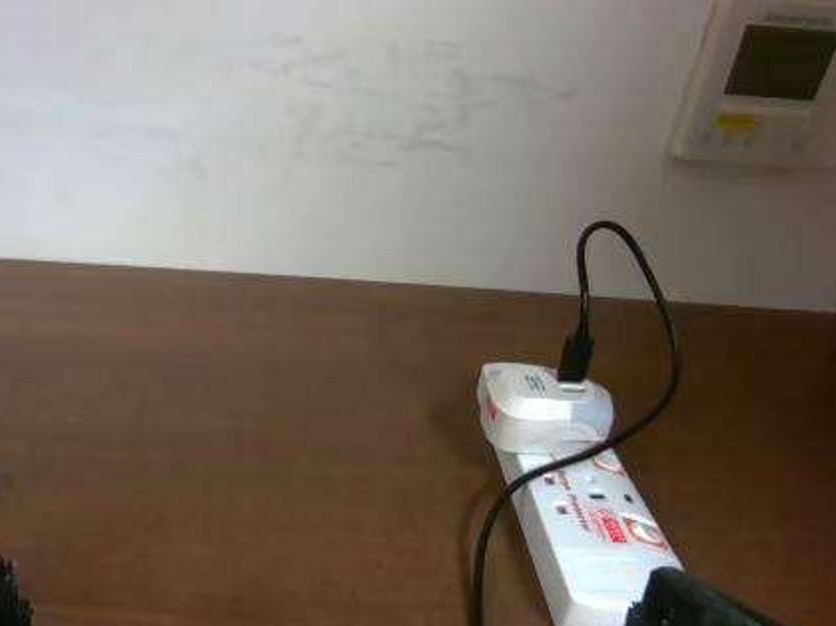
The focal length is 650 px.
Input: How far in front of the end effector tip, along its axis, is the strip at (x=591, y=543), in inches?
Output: Looks like 6.8 inches.
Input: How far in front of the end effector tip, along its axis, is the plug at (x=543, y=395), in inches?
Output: Looks like 9.8 inches.
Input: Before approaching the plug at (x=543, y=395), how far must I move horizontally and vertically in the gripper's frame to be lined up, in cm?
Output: To center the plug at (x=543, y=395) on the tool axis, the gripper moves 11.5 centimetres to the right and 9.8 centimetres down.
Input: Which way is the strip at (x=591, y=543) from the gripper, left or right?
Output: Should be right.
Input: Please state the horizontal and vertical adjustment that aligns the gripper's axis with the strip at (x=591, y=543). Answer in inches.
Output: The gripper should go 4.8 inches to the right and 5.5 inches down.
